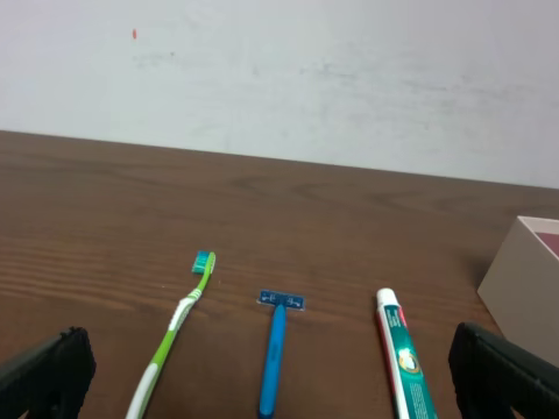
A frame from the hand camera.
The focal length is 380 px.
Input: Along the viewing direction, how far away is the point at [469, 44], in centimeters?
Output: 53.6 centimeters
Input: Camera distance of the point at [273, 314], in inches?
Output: 13.0 inches
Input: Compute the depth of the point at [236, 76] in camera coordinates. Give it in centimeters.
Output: 55.6 centimeters
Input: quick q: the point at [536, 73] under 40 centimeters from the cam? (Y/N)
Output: N
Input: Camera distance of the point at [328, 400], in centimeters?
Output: 26.5 centimeters
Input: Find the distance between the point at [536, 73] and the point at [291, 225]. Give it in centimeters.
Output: 42.8 centimeters
